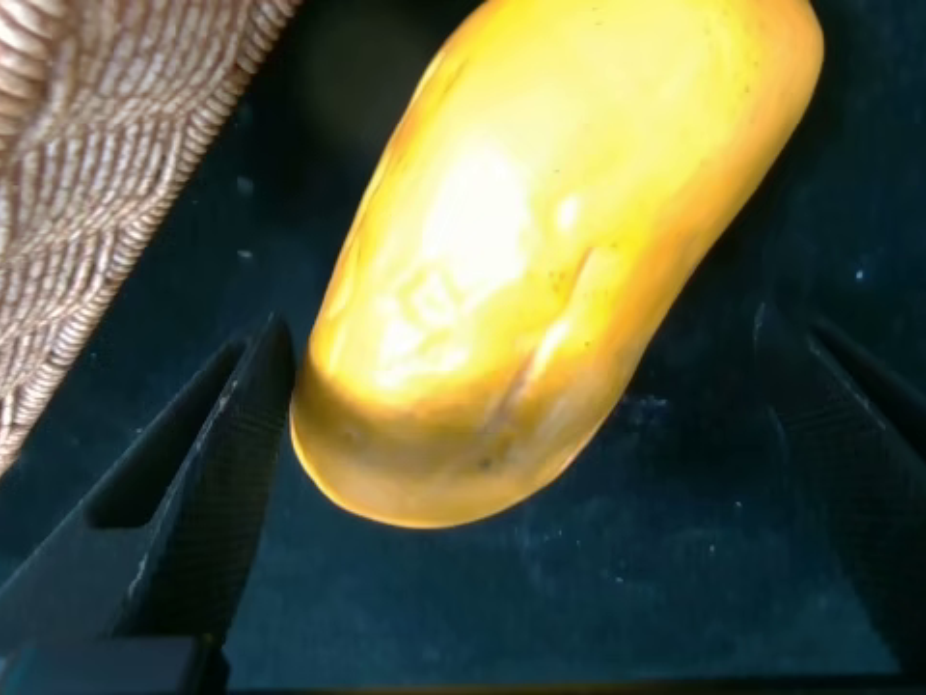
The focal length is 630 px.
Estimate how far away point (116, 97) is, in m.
0.098
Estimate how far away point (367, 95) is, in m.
0.129
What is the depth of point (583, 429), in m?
0.107
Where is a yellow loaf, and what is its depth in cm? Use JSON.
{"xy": [602, 116], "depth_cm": 8.4}
